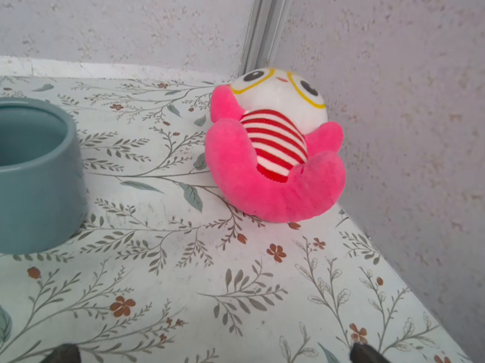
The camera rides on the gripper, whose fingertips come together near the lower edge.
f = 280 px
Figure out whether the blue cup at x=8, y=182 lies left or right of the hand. Left
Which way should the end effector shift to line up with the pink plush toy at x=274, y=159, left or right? Right
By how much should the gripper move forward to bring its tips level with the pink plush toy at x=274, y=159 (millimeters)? 156mm
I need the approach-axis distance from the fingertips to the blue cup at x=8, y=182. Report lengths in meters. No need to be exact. 0.08m
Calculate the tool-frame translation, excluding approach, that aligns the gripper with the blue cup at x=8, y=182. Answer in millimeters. Left by 111mm, up by 27mm
